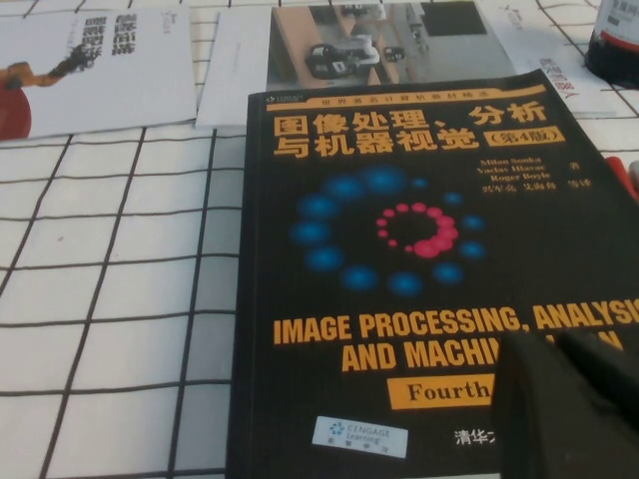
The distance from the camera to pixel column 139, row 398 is 0.258 m.
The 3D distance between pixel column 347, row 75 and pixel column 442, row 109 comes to 0.123 m.
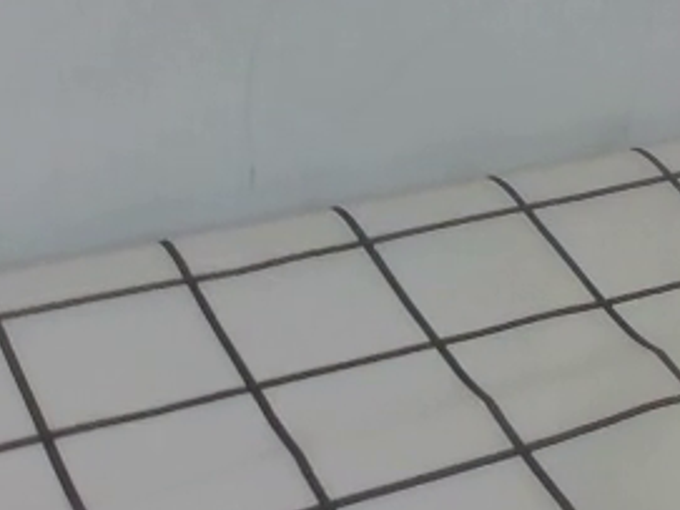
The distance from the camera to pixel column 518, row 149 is 0.400 m.
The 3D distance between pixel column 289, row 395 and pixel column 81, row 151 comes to 0.072 m.
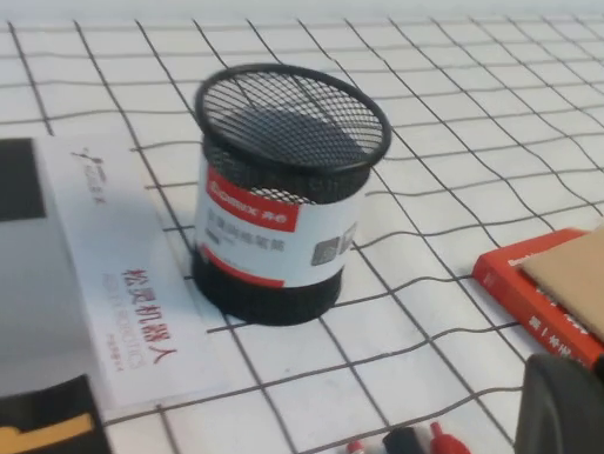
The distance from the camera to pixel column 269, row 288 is 0.328 m.
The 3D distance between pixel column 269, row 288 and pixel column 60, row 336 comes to 0.095 m.
